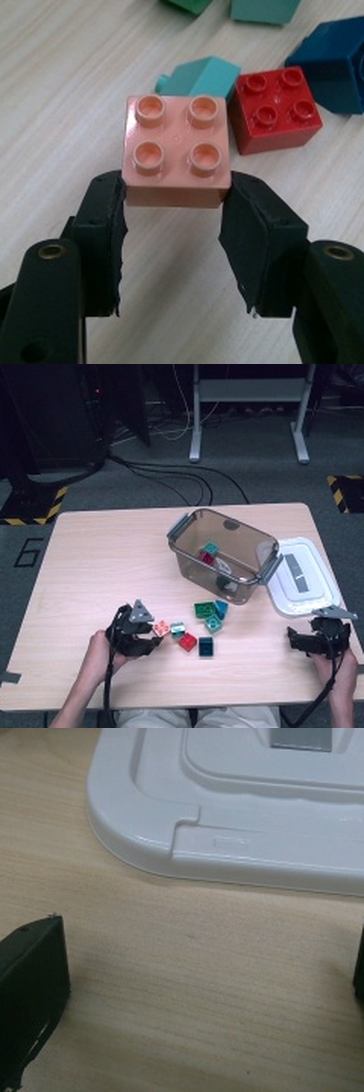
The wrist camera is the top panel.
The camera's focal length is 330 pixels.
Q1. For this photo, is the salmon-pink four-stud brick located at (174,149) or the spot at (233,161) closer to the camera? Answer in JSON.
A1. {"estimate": "salmon-pink four-stud brick located at (174,149)"}

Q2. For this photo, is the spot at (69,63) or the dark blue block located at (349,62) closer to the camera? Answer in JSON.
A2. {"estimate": "dark blue block located at (349,62)"}

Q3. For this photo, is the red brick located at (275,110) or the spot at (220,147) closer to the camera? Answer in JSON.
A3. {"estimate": "spot at (220,147)"}

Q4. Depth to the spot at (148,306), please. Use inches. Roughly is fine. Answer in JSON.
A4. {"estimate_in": 5}

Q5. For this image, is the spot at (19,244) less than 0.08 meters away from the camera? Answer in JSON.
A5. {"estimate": false}

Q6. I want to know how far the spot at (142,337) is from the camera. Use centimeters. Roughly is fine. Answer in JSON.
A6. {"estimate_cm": 13}

